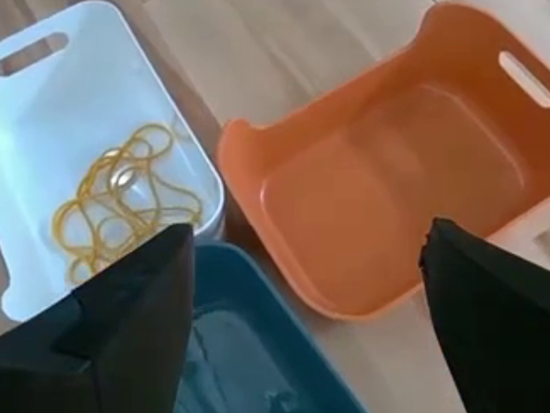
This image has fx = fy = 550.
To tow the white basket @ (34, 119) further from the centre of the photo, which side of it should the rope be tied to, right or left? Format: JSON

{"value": "left"}

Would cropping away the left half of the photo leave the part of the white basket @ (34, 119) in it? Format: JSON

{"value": "no"}

